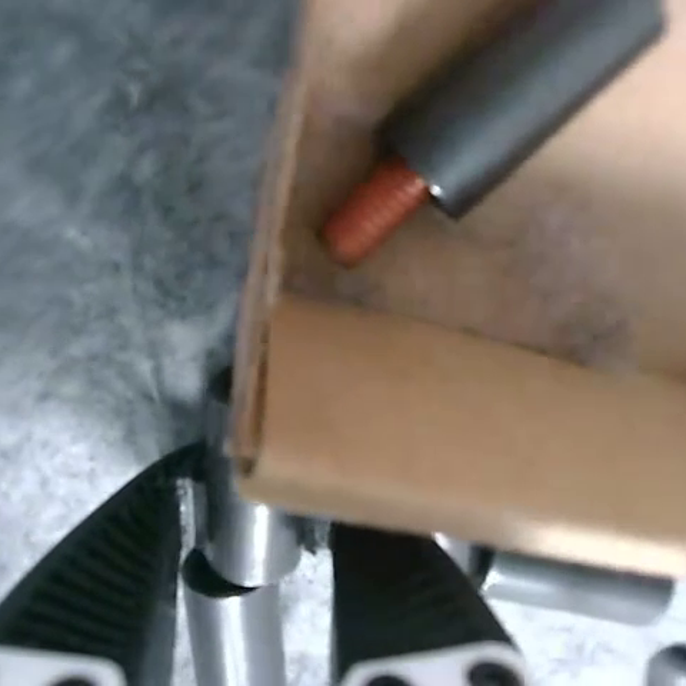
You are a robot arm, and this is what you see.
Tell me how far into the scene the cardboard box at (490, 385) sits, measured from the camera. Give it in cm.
Approximately 8.9 cm.
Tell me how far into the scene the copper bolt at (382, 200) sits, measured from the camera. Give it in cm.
Approximately 9.1 cm.
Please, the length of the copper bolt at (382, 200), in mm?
Probably 16 mm.
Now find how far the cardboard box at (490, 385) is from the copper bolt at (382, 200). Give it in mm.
About 30 mm, straight-line.
